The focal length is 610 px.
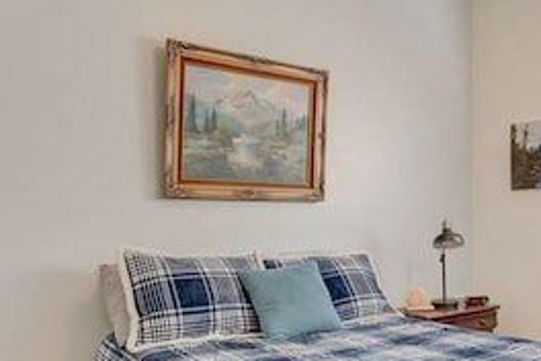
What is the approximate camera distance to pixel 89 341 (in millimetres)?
2928

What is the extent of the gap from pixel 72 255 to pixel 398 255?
188 cm

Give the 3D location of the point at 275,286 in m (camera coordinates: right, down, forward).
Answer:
(0.04, 0.47, 2.77)

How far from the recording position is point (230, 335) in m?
2.68

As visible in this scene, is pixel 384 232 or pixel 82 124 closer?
pixel 82 124

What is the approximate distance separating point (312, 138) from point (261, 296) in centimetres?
109

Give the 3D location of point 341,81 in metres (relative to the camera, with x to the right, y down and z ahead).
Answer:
(0.44, -0.59, 3.68)

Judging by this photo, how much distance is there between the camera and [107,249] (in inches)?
118

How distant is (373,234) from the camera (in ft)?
12.3

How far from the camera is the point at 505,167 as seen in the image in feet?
13.0

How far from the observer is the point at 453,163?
4135 millimetres

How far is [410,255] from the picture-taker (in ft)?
12.7

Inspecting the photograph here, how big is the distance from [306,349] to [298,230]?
3.60 ft

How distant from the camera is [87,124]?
2.99 metres

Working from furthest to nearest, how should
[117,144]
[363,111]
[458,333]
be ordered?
[363,111], [117,144], [458,333]

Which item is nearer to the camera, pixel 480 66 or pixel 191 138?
pixel 191 138

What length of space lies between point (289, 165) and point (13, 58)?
132cm

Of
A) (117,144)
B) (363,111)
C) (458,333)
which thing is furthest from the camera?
(363,111)

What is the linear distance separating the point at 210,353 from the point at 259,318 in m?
0.36

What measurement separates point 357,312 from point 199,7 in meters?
1.71

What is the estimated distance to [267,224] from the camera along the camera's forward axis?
11.1 feet

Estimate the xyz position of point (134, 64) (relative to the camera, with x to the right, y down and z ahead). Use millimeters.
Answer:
(-588, -525, 3102)

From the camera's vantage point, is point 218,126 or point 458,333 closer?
point 458,333
